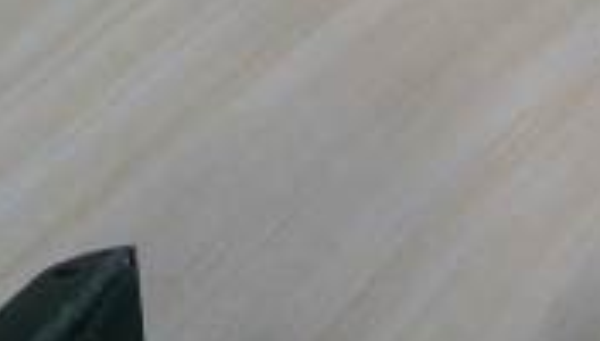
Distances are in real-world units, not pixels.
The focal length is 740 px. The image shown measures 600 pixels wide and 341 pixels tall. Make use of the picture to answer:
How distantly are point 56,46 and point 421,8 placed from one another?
7.5 centimetres

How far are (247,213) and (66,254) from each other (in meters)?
0.032

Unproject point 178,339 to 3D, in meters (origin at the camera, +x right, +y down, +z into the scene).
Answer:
(-0.020, 0.028, 0.124)

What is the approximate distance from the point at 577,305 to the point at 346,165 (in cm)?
4.9

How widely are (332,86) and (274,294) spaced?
0.148 ft

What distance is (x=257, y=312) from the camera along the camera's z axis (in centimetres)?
12.6

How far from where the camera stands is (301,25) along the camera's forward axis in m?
0.157

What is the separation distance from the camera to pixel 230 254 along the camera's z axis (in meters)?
0.132

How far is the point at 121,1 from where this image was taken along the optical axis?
0.160m

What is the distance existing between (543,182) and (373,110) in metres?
0.036

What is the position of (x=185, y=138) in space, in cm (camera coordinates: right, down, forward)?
(-2.1, -0.6, 14.3)

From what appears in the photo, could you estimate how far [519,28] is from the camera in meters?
0.157

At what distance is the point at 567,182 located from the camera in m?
0.138

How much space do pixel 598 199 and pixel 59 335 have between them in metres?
0.103

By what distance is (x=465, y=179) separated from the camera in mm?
139

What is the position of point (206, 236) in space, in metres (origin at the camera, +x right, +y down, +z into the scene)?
(-0.016, 0.012, 0.133)

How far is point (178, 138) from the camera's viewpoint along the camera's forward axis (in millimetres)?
143

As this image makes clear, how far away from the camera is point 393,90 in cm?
14.9
